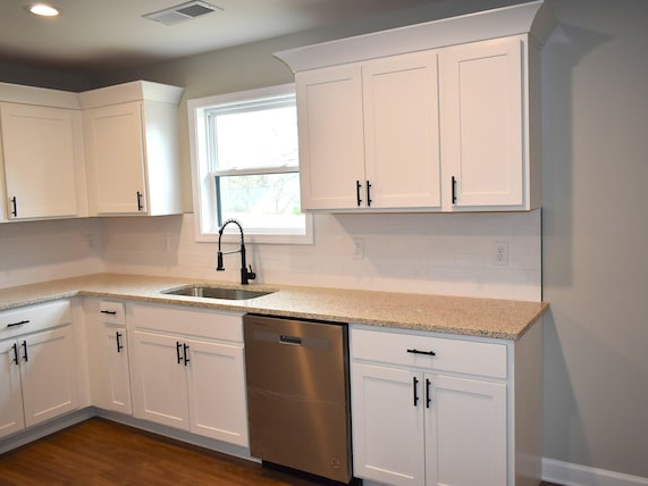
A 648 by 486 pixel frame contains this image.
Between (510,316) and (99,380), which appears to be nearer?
(510,316)

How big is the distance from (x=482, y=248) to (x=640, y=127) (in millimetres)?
876

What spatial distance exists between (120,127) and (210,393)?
1857mm

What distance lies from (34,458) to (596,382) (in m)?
3.08

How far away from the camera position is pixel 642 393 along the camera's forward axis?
2.50 meters

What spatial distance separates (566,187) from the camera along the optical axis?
2.60 meters

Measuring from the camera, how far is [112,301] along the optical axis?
3504 mm

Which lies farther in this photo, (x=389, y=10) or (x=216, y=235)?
(x=216, y=235)

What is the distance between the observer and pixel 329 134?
9.42 feet

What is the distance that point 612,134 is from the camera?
8.14ft

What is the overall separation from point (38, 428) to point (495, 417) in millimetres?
2823

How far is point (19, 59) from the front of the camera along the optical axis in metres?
3.77

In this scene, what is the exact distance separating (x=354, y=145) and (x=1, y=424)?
2548 millimetres

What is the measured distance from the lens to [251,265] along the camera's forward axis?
12.0 feet

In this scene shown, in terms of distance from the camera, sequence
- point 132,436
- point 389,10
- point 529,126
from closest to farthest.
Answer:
point 529,126, point 389,10, point 132,436

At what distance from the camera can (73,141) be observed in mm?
3937

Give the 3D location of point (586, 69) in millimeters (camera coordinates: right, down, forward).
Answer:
(1178, -777, 2509)

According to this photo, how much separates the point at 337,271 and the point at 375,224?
38cm

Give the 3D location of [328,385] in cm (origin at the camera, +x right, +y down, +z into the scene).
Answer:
(2, 67, 266)

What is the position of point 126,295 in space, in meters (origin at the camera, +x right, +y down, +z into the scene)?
(-1.18, 0.32, 3.40)

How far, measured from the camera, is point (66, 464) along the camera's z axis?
3.18m

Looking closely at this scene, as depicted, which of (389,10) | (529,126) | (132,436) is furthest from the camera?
(132,436)

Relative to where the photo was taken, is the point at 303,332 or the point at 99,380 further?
the point at 99,380
